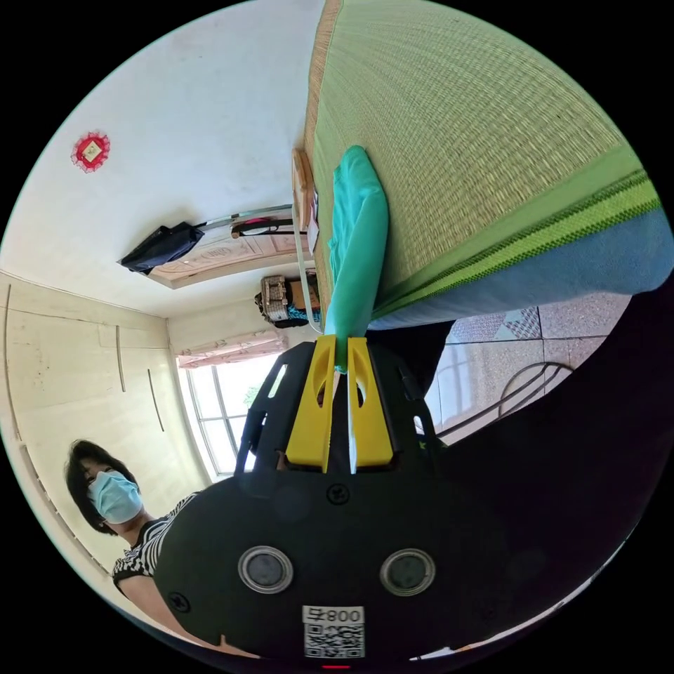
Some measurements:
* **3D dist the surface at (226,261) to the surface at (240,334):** 167 cm
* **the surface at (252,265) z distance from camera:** 249 cm
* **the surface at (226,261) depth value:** 226 cm
